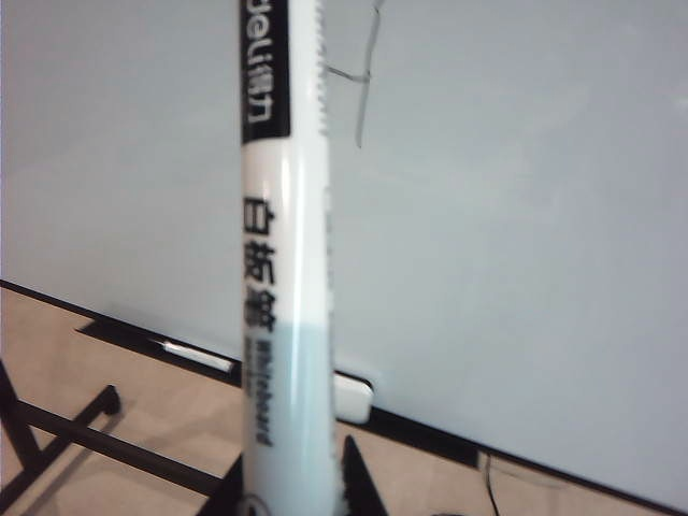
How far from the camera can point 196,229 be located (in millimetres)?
588

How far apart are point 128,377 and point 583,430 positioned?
4.461 feet

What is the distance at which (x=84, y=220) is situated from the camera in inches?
25.47

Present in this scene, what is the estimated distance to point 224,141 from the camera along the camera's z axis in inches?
19.98

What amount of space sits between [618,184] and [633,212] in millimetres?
29

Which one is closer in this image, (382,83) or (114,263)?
(382,83)

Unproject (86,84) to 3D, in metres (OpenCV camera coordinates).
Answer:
(-0.283, -0.185, 0.528)

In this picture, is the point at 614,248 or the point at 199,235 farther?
the point at 199,235

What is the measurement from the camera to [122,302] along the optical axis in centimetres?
71.3

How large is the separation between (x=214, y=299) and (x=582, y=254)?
0.440m

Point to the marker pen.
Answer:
[282,269]

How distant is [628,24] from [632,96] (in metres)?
0.051

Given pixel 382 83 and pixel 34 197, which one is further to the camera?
pixel 34 197

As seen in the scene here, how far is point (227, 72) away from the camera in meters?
0.465

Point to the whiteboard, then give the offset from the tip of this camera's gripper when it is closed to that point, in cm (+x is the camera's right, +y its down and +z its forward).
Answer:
[517, 214], offset (16.0, -7.5, 34.7)

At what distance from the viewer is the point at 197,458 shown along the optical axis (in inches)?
51.64

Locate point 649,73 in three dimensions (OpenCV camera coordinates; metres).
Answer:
(0.215, -0.131, 0.352)

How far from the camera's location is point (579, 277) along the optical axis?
455 mm

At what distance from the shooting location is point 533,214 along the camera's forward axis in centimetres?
43.8
